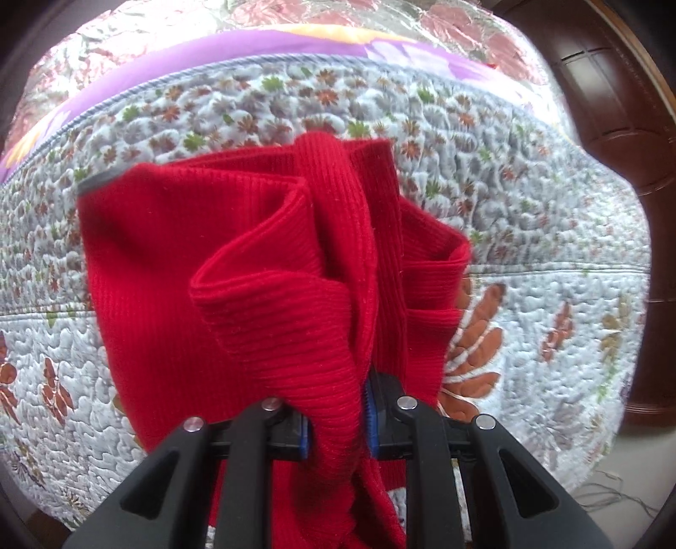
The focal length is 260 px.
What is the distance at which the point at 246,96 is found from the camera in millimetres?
117

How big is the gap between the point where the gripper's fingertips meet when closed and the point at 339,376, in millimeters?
52

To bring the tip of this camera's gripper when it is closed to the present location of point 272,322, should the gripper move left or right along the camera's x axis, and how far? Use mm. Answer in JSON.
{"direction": "left", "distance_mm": 18}

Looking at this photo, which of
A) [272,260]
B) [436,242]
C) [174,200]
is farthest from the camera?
[436,242]

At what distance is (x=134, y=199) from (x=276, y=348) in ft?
0.38

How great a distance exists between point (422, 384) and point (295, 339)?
5.48 inches

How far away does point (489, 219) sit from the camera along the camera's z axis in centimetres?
17.9

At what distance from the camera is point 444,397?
20.3 cm

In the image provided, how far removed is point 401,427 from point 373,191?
0.11 metres

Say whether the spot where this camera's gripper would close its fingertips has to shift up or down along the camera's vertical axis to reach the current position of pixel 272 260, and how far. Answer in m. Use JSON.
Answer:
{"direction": "up", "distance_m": 0.043}

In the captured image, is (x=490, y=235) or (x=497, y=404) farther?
(x=497, y=404)

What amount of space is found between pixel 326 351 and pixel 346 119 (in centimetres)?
13.1

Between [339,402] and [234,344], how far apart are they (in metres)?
0.04

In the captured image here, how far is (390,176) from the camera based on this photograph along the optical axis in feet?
0.43

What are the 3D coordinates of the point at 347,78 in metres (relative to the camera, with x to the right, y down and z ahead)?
(0.006, -0.131, 0.125)

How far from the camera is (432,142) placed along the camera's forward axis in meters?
0.14

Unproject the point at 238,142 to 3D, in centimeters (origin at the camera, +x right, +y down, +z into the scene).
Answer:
(-5.7, -8.3, 12.5)

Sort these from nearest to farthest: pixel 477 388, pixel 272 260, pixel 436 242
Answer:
pixel 272 260
pixel 436 242
pixel 477 388

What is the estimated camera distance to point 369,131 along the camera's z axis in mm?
134

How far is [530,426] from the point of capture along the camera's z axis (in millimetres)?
262

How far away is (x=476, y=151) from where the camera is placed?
0.498 ft

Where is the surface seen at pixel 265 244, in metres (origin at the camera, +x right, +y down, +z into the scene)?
(-0.023, -0.013, 0.080)

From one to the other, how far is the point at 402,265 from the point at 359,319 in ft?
0.23

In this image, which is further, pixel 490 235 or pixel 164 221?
pixel 490 235

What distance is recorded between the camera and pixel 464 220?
0.18 metres

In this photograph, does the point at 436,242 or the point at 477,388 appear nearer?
the point at 436,242

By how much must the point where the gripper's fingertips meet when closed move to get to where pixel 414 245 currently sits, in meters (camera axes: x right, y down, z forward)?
(0.048, -0.061, 0.026)
